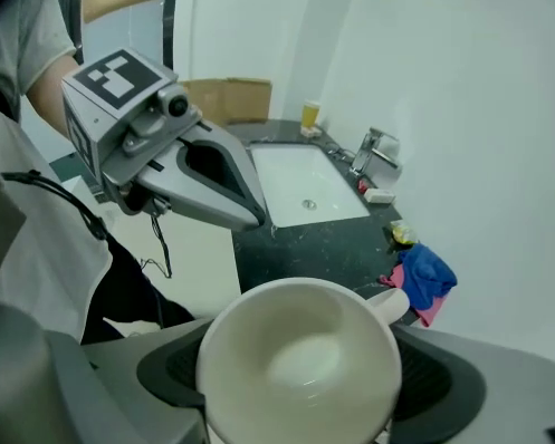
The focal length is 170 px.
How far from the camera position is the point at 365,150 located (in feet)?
1.606

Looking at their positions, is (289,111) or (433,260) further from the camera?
(289,111)

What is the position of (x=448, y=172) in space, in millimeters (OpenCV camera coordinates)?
(412, -140, 290)

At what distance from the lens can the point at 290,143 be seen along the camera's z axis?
2.125ft

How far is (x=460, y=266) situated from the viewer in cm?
26.4

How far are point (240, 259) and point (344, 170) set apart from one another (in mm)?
476

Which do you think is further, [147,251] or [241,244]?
[147,251]

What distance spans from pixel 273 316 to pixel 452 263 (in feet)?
1.611

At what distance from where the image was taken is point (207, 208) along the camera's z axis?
127 mm

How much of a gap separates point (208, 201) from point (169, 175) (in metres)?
0.036

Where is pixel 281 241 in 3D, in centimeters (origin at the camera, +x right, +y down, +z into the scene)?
(0.8, 3.9, 33.5)

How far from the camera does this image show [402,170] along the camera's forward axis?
0.424 metres

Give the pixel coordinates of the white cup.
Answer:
(298, 369)

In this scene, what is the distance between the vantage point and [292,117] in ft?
2.754

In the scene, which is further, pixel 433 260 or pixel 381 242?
pixel 381 242

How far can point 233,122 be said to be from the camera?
0.728m

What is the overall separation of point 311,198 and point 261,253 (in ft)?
0.706

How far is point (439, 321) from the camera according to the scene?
29.9 cm
